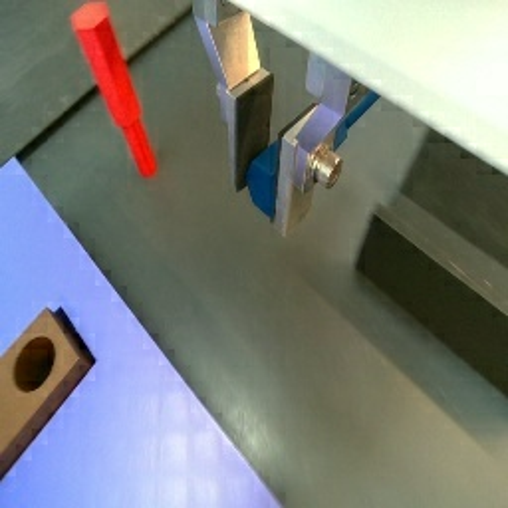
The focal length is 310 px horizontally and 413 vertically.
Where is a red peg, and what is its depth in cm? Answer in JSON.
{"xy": [92, 26], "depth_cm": 17.7}
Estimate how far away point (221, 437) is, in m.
0.13
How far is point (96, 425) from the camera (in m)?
0.14
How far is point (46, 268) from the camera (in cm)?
17.1
